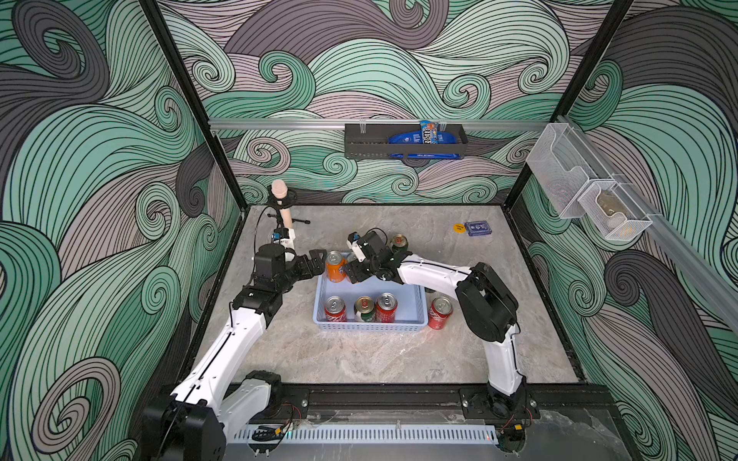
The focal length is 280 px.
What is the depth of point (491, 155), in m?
1.097
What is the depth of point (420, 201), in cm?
126.5
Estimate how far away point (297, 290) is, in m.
0.972
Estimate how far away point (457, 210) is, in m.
1.228
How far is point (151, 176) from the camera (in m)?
0.739
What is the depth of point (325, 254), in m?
0.788
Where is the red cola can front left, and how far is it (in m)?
(335, 307), 0.809 m
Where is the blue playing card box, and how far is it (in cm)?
(481, 227), 113.3 cm
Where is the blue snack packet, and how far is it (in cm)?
(429, 132), 91.9 cm
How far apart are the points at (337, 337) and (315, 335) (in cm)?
7.0
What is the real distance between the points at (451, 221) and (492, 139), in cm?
35.3
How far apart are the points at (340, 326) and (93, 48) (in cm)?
87.5
